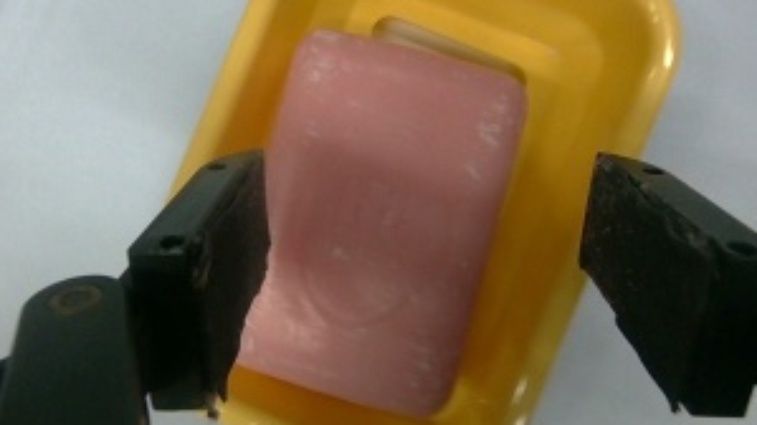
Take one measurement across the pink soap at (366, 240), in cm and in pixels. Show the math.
Actual size: about 9.2 cm
Endpoints: (325, 392), (424, 31)
Size in pixels = sqrt((424 - 325)^2 + (392 - 31)^2) = 374 px
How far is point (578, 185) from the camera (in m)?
0.127
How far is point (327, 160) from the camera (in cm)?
11.6
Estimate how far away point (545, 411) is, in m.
0.155
